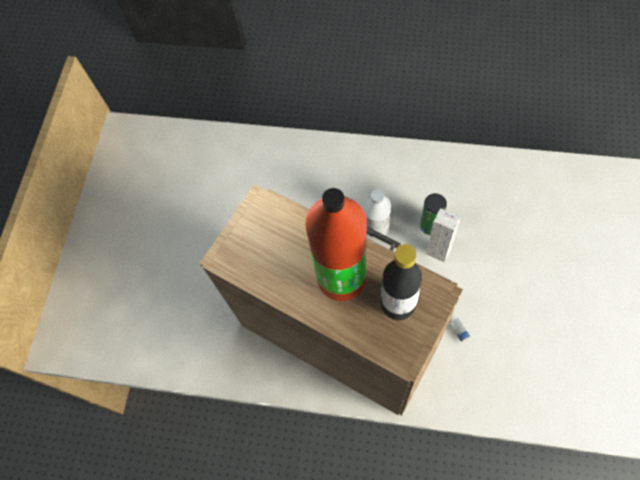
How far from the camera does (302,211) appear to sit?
117.7 cm

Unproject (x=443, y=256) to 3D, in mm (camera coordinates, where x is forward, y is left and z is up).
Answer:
(1513, -294, -39)

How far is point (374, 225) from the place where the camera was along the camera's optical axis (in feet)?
4.967

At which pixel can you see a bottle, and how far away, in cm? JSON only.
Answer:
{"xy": [378, 212], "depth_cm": 146.2}

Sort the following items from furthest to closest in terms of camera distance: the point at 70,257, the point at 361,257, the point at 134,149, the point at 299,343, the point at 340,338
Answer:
1. the point at 134,149
2. the point at 70,257
3. the point at 299,343
4. the point at 340,338
5. the point at 361,257

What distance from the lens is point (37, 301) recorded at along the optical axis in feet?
5.047

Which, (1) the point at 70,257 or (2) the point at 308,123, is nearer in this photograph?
(1) the point at 70,257

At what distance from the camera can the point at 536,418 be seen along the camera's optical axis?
1.388 meters

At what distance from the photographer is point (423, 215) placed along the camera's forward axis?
1.503 metres

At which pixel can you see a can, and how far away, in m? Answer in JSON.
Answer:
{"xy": [431, 211], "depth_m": 1.455}

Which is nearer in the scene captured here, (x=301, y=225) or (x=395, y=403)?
(x=301, y=225)

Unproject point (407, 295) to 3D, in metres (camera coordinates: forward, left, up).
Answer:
(0.960, -0.132, -0.084)

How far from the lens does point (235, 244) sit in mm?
1160

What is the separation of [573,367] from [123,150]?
126.6 cm

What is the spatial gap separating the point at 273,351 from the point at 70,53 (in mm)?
1924

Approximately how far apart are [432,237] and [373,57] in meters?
1.404

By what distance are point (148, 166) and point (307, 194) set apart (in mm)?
442

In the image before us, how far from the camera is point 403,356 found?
105.9cm

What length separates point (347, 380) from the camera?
1369mm
